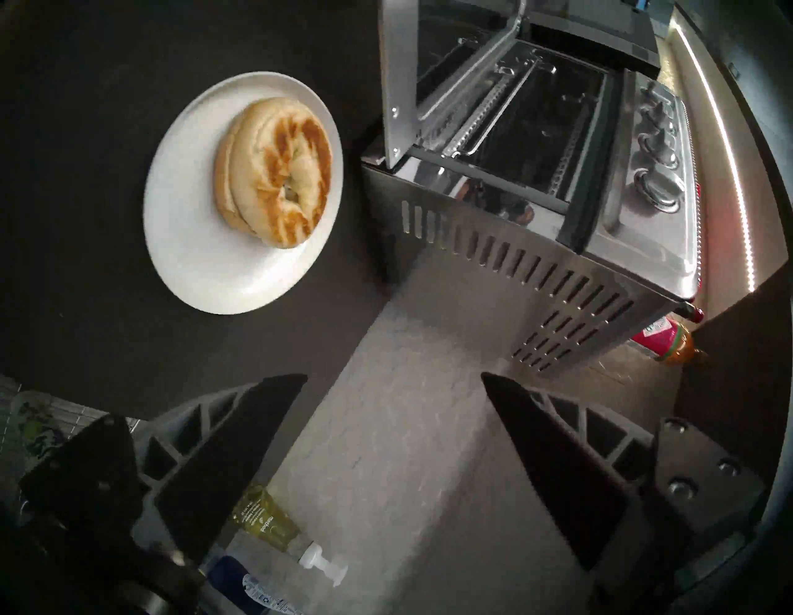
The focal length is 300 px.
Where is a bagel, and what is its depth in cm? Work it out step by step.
Position in the image: (274, 172)
Opposite edges: (257, 237), (289, 97)
Apparent size = sqrt((289 - 257)^2 + (237 - 97)^2) = 144 px
Real size: about 9.6 cm
Depth = focal length * real size / apparent size = 300 * 9.6 / 144 = 20.0 cm
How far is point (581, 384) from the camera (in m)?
0.530
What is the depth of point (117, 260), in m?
0.157
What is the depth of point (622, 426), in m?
0.066
